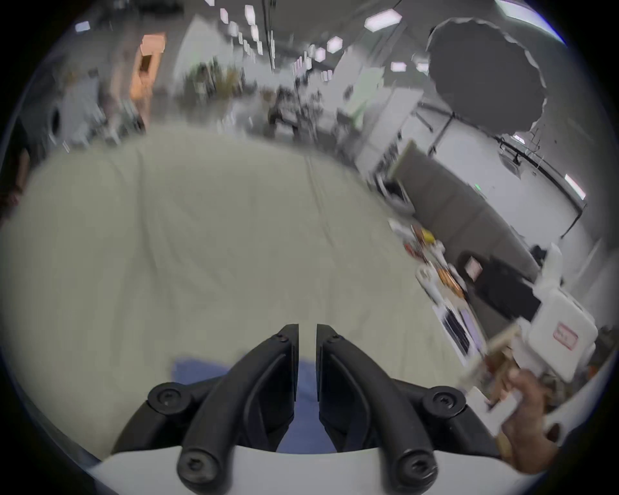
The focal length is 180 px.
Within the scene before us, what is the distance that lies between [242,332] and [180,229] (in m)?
0.220

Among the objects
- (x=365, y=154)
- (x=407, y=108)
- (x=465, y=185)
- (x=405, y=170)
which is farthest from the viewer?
(x=365, y=154)

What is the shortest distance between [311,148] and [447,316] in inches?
140.44

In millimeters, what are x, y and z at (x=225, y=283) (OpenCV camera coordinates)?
(-131, 54, 265)

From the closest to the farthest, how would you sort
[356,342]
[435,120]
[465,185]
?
[356,342]
[465,185]
[435,120]

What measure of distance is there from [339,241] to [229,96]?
23.036ft

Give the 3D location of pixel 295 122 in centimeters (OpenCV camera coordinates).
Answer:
(-29.4, -261.7, 322.6)

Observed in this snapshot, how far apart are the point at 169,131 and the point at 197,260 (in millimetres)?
742

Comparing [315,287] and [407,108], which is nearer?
[315,287]

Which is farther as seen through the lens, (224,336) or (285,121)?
(285,121)

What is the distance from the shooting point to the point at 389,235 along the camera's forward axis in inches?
25.02

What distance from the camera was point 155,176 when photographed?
0.340 m

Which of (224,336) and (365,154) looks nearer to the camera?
(224,336)

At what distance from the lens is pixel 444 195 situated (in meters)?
0.749

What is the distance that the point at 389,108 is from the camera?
7.784ft

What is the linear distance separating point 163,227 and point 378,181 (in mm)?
1033

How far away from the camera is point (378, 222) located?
67.1cm

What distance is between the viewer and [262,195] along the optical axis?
1.543 feet

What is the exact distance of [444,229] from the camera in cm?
75.0

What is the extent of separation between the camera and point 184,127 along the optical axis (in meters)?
0.625

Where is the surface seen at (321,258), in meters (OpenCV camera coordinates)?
(0.026, 0.023, 0.397)

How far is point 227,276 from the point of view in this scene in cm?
27.3

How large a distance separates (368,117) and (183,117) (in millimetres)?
3634
